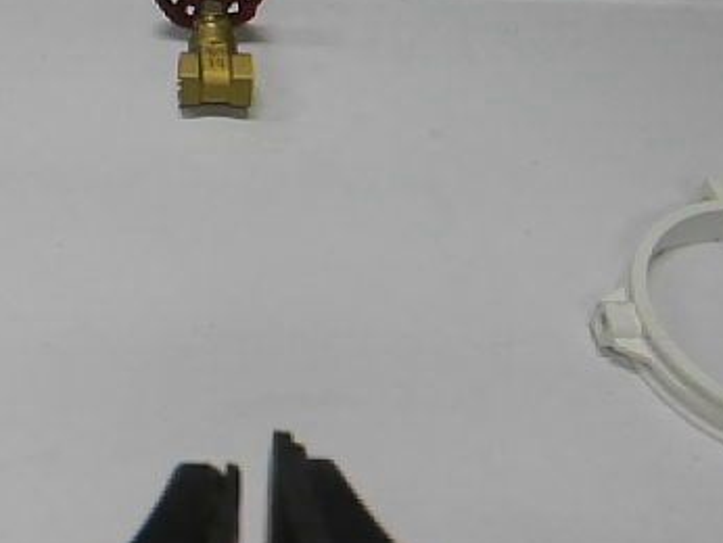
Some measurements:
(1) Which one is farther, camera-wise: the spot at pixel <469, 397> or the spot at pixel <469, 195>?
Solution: spot at pixel <469, 195>
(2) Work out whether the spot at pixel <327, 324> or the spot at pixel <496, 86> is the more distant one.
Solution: spot at pixel <496, 86>
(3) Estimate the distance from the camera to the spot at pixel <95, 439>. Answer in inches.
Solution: 13.9
